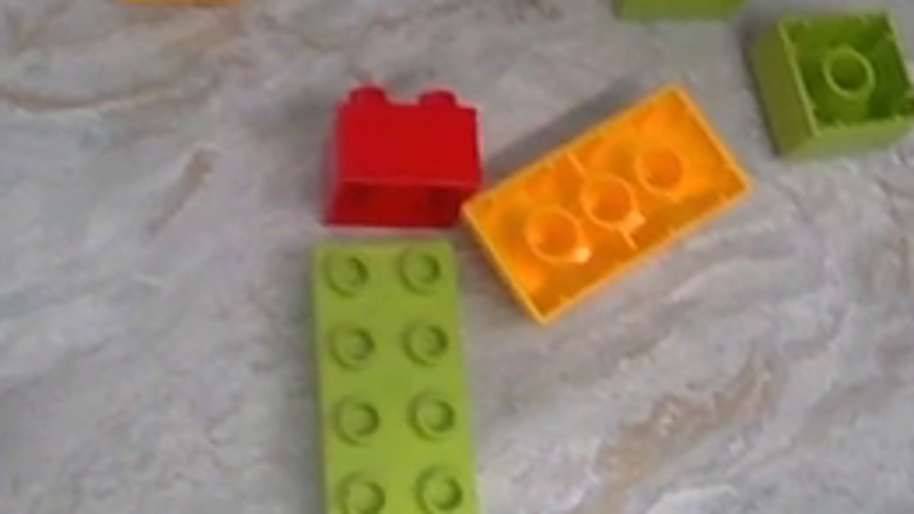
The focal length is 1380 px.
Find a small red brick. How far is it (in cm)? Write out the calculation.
Position in the image: (404, 152)
Opposite edges: (329, 154), (483, 163)
Span in pixels = √((483 - 329)² + (163 - 154)²) = 154 px
Actual span ≈ 3.4 cm
Depth = focal length × actual span / span in pixels = 1380 × 3.4 / 154 = 30.5 cm
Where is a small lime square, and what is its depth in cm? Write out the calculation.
Position in the image: (835, 75)
Opposite edges: (760, 100), (905, 59)
Span in pixels = √((905 - 760)² + (100 - 59)²) = 151 px
Actual span ≈ 3.9 cm
Depth = focal length × actual span / span in pixels = 1380 × 3.9 / 151 = 35.6 cm
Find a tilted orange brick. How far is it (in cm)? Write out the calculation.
Position in the image: (604, 197)
Opposite edges: (496, 269), (711, 131)
Span in pixels = √((711 - 496)² + (269 - 131)²) = 255 px
Actual span ≈ 6.3 cm
Depth = focal length × actual span / span in pixels = 1380 × 6.3 / 255 = 34.1 cm
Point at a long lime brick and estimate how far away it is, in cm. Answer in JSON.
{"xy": [400, 389], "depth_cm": 29.2}
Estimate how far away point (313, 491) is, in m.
0.300
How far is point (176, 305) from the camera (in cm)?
31.0
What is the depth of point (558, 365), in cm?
32.1
